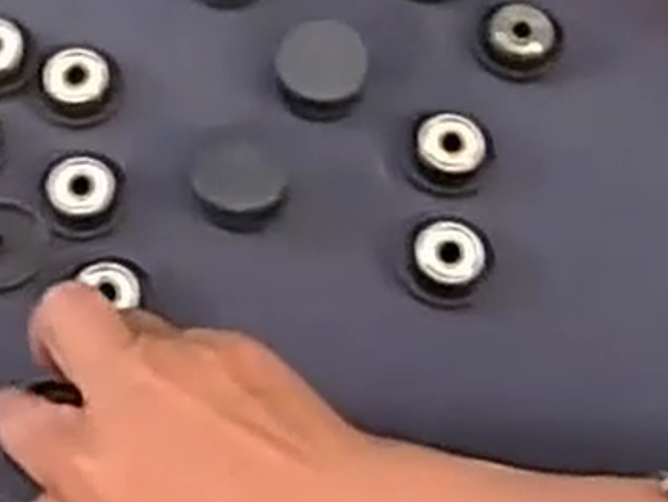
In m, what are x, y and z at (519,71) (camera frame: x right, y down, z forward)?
(0.068, -0.066, 0.545)

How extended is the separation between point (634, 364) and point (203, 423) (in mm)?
174

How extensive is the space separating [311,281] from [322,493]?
12.7cm

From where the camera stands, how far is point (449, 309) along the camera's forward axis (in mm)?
511

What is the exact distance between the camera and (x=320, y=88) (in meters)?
0.525

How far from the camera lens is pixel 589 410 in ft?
1.666

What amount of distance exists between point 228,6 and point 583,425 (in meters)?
0.202

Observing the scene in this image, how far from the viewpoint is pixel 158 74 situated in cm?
53.7

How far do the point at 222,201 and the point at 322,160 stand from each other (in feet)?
0.146

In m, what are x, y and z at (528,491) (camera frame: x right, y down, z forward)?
(0.053, 0.065, 0.410)

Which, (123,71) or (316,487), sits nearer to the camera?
(316,487)

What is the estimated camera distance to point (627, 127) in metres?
0.530

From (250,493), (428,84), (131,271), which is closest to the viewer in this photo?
(250,493)

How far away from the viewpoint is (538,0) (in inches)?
21.88

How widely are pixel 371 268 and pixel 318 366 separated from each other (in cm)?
3.9

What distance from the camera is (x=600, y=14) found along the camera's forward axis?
549mm

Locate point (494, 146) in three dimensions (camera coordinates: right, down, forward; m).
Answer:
(0.057, -0.037, 0.529)

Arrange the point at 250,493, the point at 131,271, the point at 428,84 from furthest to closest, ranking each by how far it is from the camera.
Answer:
the point at 428,84 → the point at 131,271 → the point at 250,493

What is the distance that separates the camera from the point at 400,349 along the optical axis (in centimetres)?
50.9

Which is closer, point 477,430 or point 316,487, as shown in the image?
point 316,487

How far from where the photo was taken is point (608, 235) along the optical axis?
51.5 centimetres

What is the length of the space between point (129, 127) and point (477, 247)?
0.131 metres
